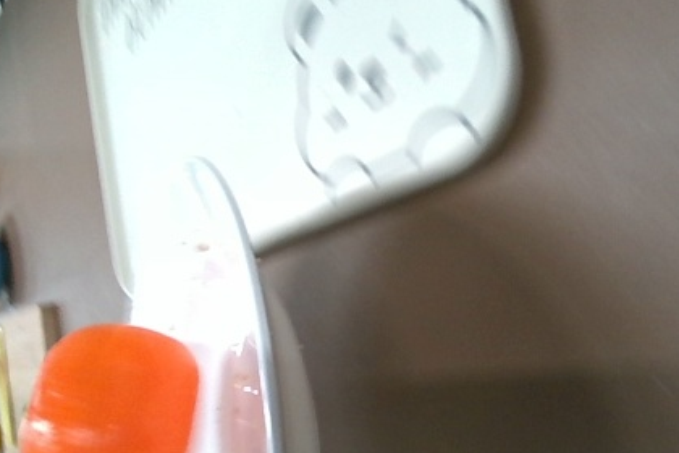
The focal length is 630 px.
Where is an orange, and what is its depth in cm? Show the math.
Pixel: (107, 421)
Endpoints: (26, 412), (188, 443)
Apparent size = √((188 − 26)² + (443 − 412)²) = 165 px
Actual size ≈ 5.1 cm
Distance from the camera = focal length × actual size / apparent size = 630 × 5.1 / 165 = 19.5 cm
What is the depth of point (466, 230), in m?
0.235
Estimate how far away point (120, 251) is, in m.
0.489
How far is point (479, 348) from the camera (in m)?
0.235
